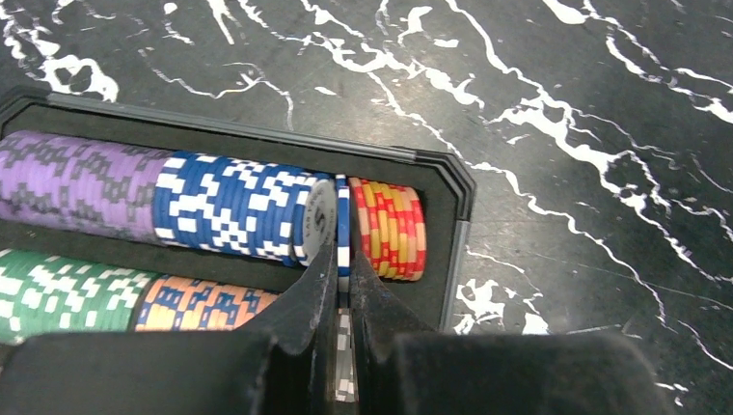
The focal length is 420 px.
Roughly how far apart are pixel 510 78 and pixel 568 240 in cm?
9.2

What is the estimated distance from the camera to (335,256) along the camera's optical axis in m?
0.132

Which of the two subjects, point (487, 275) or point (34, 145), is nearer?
point (34, 145)

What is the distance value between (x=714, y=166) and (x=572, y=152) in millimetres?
76

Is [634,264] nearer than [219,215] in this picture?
No

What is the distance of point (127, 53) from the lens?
219 mm

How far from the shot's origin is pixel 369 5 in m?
0.221

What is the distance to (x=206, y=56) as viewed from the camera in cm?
22.0

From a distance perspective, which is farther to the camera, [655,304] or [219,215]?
[655,304]

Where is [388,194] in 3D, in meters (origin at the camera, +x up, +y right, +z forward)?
(0.005, 0.008, 0.163)

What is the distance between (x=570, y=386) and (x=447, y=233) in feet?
0.473

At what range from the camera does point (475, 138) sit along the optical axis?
22.4 cm

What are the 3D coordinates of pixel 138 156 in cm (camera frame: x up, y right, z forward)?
(2.0, -8.9, 15.9)

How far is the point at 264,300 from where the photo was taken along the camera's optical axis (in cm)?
16.6

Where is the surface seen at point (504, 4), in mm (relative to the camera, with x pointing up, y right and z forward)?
(108, 73, 222)

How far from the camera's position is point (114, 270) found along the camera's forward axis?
166 millimetres

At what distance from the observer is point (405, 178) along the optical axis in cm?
17.5

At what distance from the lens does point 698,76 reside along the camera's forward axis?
0.741 feet

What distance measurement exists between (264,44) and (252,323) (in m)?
0.181

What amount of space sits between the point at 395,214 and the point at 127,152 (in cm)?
10.8

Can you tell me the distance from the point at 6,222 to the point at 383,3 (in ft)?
0.673
